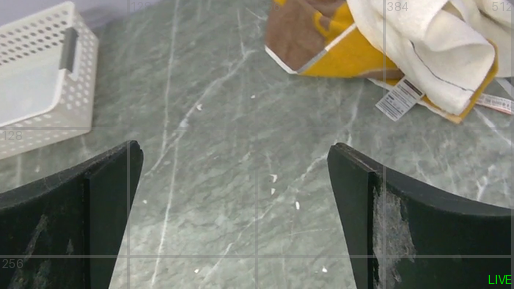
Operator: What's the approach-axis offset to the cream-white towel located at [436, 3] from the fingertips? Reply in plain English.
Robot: About 20.0 centimetres along the axis.
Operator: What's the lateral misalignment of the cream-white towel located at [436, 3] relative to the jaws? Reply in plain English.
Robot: 19.2 centimetres right or so.
